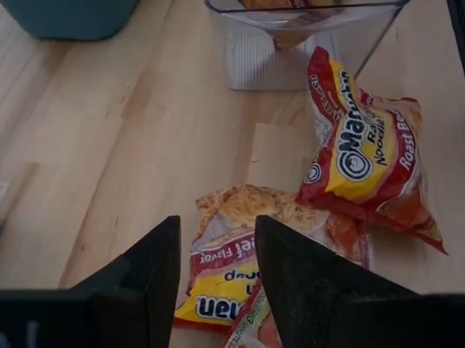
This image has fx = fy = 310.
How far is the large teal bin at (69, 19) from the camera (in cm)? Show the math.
True span ~ 14.0 cm
Opposite edges: (15, 20), (128, 20)
Span in pixels = 128 - 15 = 113 px
Distance from the camera = focal length * true span / span in pixels = 310 * 14.0 / 113 = 38.4 cm
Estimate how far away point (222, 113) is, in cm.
31.7
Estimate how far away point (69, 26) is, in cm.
38.9
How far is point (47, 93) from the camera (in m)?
0.36
